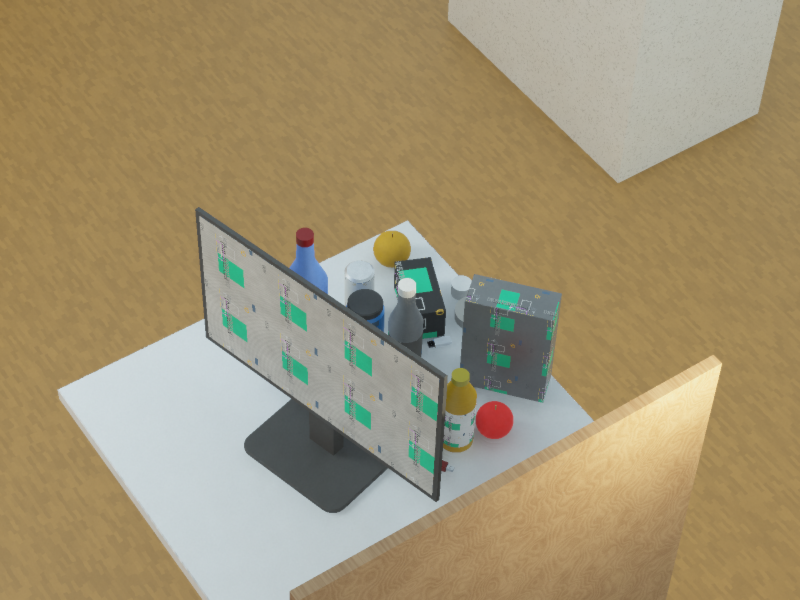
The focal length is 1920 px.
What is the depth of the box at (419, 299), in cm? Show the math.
Physical size ~ 14.7 cm
Edges: (408, 260), (430, 337)
Apparent size = sqrt((430 - 408)**2 + (337 - 260)**2) = 80 px
Depth = focal length * physical size / apparent size = 1920 * 14.7 / 80 = 352.8 cm
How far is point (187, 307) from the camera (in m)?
4.66
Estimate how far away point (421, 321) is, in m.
3.27
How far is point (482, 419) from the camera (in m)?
3.26
